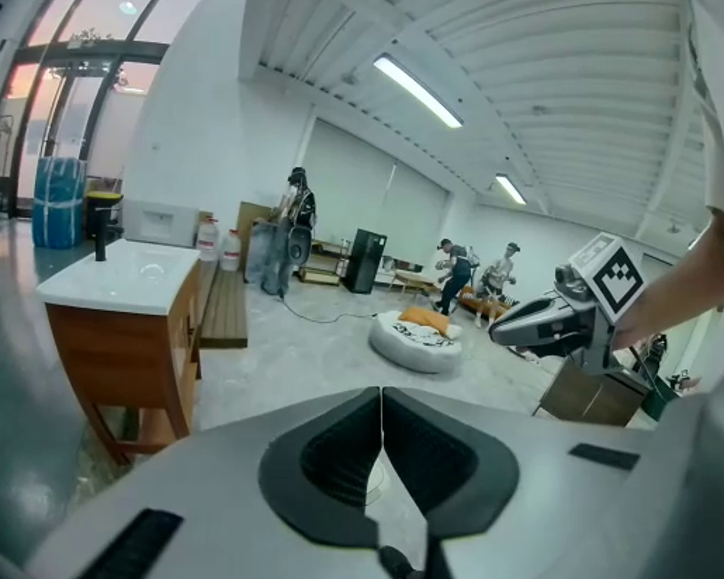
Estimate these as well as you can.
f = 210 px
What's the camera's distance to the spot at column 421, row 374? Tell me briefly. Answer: Looks like 1.79 m.
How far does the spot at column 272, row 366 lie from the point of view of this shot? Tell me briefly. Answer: Roughly 1.42 m from the viewpoint.
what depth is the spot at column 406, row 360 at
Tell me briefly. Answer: Roughly 1.79 m.
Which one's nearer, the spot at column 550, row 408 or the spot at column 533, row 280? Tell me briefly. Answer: Pretty sure it's the spot at column 550, row 408.
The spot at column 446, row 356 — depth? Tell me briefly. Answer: It's about 1.77 m away.
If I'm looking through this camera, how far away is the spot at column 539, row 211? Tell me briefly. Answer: Around 3.76 m.
